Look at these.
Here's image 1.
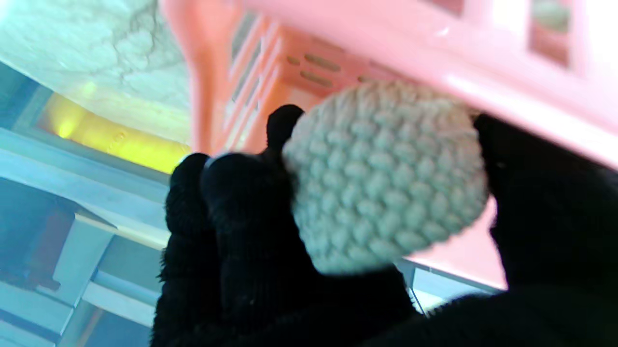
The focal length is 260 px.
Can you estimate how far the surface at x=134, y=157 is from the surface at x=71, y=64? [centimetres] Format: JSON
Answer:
{"answer_cm": 20.9}
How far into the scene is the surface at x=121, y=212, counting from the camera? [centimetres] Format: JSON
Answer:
{"answer_cm": 41.6}
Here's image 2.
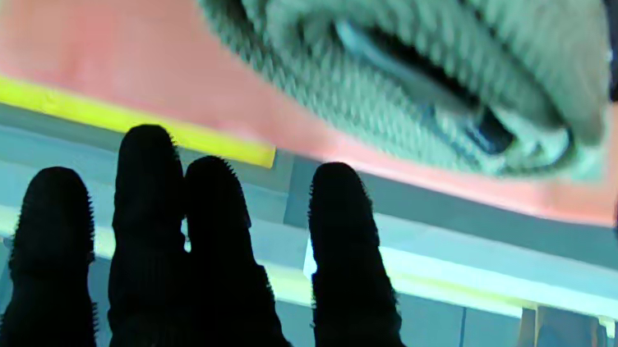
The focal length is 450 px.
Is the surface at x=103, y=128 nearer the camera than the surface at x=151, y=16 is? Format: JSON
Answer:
{"answer": false}
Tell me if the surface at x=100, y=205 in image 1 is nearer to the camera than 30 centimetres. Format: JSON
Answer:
{"answer": false}
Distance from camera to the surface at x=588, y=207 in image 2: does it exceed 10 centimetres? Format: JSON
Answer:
{"answer": true}
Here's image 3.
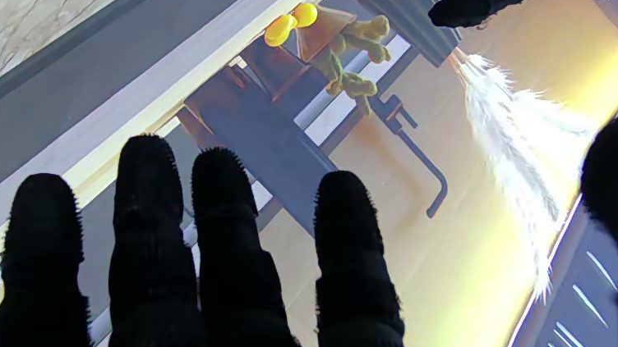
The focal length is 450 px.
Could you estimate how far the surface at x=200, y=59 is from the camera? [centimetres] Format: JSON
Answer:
{"answer_cm": 50.8}
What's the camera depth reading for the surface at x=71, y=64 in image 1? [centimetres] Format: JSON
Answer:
{"answer_cm": 25.5}
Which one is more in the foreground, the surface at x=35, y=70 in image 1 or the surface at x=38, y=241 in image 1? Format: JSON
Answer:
{"answer": "surface at x=35, y=70 in image 1"}
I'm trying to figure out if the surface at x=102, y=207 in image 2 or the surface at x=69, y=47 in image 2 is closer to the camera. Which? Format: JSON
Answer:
{"answer": "surface at x=69, y=47 in image 2"}
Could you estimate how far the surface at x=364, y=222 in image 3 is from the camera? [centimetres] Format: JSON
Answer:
{"answer_cm": 12.4}
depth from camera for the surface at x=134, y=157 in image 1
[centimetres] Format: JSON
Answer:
{"answer_cm": 43.9}
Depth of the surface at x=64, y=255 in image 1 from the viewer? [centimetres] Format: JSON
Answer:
{"answer_cm": 39.3}
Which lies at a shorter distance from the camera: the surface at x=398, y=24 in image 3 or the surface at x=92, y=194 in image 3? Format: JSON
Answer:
{"answer": "surface at x=92, y=194 in image 3"}
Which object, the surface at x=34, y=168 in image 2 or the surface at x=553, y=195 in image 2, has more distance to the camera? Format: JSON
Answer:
{"answer": "surface at x=34, y=168 in image 2"}
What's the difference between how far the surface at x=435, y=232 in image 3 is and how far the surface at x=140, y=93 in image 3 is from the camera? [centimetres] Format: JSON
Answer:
{"answer_cm": 14.2}
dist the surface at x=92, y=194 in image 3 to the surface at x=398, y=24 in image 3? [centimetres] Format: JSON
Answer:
{"answer_cm": 47.9}
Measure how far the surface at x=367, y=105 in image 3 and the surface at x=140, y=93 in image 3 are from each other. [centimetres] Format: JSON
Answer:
{"answer_cm": 29.1}
